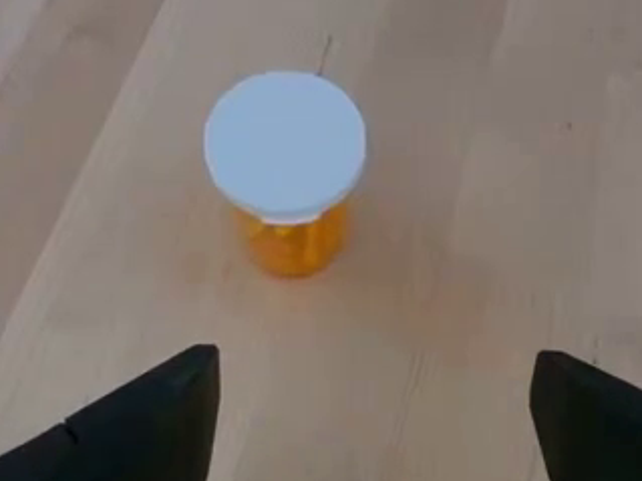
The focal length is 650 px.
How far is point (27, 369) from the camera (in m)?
0.223
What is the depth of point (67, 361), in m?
0.224
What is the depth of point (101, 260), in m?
0.237
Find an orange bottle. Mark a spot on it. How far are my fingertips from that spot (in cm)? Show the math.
Where the fingertips would meet: at (380, 378), depth ≈ 11.0 cm
Orange bottle: at (286, 170), depth ≈ 18.1 cm
Ahead = object depth - fingertip depth = 18.1 - 11.0 = 7.1 cm
Right of the fingertips ≈ -1.9 cm
Down from the fingertips ≈ -4.5 cm
Distance = √(ahead² + right² + down²) = √(7.1² + (-1.9)² + (-4.5)²) = 8.6 cm
